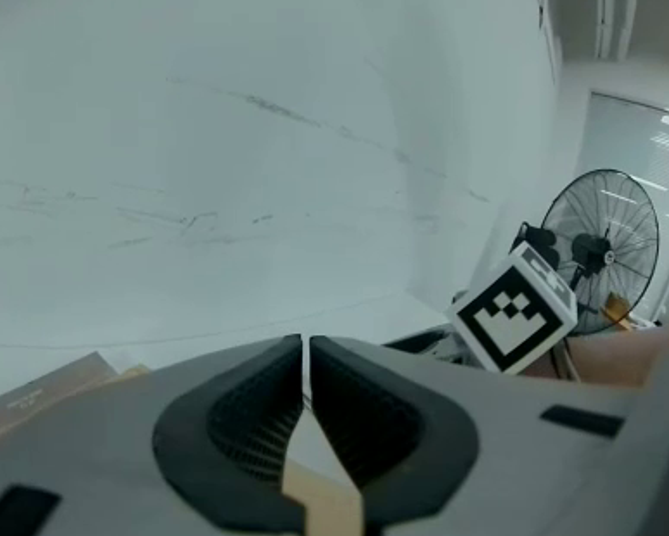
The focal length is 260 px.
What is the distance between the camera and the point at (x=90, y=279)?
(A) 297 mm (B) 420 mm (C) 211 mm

(C)

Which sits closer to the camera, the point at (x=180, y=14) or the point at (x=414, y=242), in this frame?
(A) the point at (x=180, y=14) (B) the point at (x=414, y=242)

(A)

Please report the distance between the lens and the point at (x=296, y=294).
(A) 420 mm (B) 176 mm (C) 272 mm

(A)

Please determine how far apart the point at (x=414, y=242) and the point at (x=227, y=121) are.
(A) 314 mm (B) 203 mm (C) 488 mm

(C)

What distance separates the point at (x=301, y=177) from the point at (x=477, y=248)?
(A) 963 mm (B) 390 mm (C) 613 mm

(A)

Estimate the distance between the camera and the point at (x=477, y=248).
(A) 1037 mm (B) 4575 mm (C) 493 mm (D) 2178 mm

(A)

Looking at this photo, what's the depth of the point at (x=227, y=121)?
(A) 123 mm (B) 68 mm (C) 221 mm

(C)

